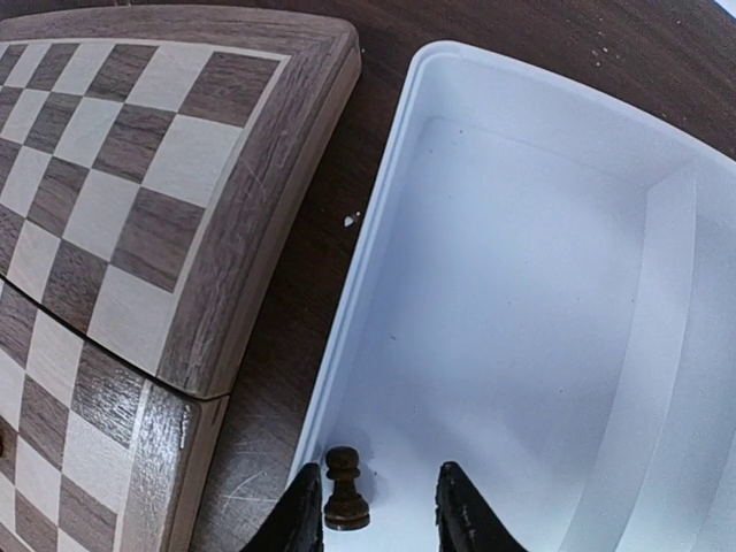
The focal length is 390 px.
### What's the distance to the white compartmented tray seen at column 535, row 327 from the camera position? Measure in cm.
roughly 12.8 cm

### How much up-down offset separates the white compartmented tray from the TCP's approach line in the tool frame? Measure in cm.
1.8 cm up

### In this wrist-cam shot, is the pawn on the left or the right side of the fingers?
left

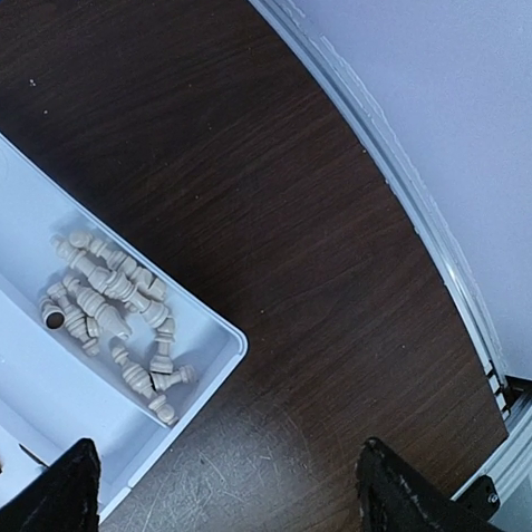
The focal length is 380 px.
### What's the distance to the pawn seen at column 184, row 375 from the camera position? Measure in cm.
roughly 26.0 cm

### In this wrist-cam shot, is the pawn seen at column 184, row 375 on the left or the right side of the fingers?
left

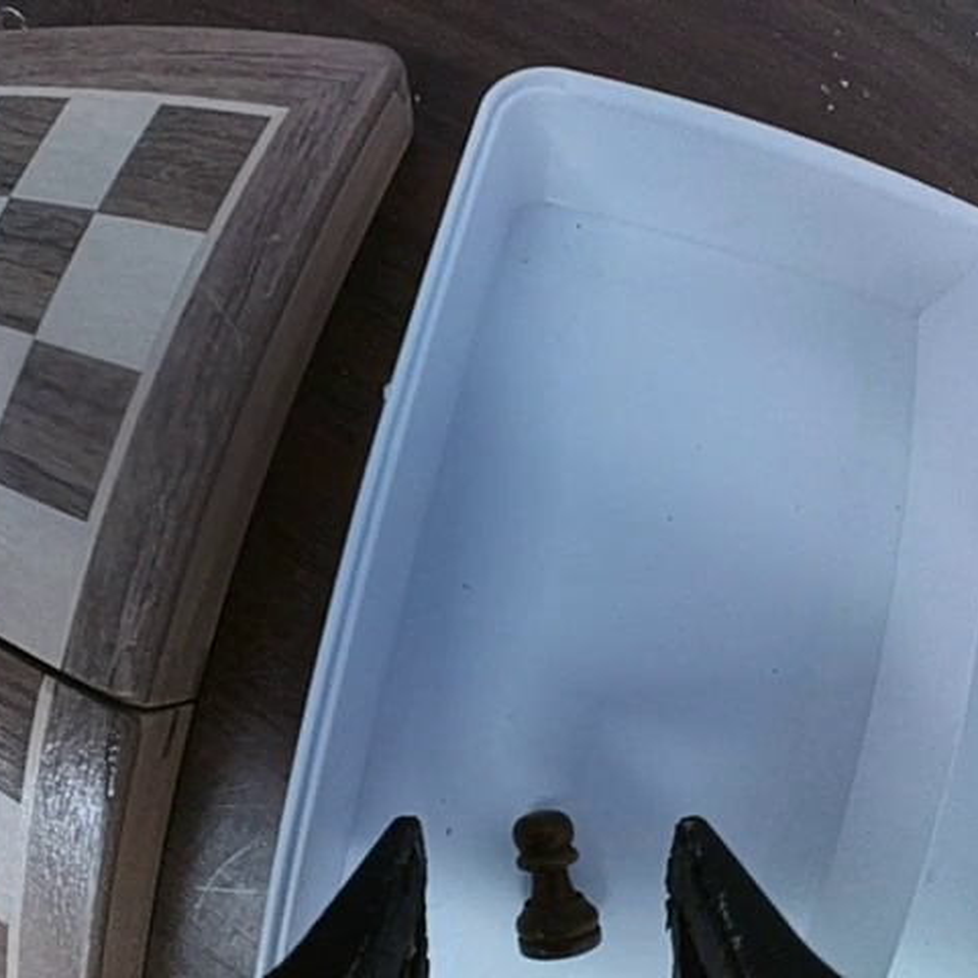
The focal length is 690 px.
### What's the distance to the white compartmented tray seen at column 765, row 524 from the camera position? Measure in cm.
roughly 13.6 cm

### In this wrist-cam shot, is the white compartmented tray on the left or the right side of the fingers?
right

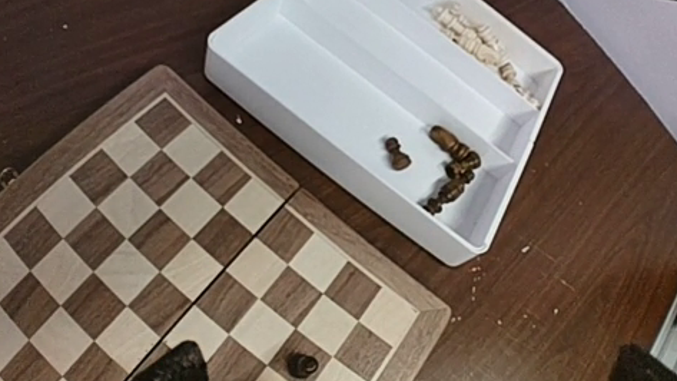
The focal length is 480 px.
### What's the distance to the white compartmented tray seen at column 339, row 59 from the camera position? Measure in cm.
roughly 43.9 cm

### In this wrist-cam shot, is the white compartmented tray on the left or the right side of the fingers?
left

